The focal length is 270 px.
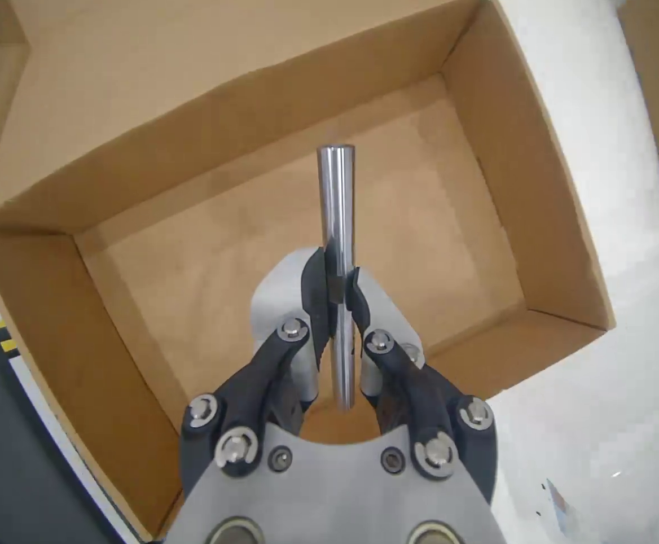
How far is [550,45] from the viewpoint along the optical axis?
212 millimetres

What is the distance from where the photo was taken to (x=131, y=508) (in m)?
0.138

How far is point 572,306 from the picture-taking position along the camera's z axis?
0.600 feet

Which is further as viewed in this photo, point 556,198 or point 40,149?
point 556,198

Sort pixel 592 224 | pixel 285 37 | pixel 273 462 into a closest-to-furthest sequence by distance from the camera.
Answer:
pixel 273 462
pixel 285 37
pixel 592 224

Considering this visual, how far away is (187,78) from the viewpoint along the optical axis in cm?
13.9

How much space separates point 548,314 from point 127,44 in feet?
1.092

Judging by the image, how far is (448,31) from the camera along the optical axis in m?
0.161

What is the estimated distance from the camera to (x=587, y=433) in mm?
240

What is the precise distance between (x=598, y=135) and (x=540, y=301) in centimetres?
15.8

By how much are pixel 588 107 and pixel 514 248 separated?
144 mm

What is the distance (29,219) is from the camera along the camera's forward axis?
0.475 ft

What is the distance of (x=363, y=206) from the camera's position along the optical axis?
0.210 meters

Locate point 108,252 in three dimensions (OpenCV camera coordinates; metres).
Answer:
(-0.167, -0.015, 0.193)

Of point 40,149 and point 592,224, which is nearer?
point 40,149

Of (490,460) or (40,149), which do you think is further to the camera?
(40,149)

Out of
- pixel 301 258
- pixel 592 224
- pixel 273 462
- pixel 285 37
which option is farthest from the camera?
pixel 592 224

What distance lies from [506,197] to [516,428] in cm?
19.9

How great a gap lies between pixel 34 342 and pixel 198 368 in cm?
10.4

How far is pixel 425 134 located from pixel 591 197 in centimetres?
15.7

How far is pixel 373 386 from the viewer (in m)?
0.091

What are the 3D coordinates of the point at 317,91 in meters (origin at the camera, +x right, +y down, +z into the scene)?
(-0.007, -0.112, 0.164)

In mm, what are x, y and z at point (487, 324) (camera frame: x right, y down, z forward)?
(129, 43, 221)
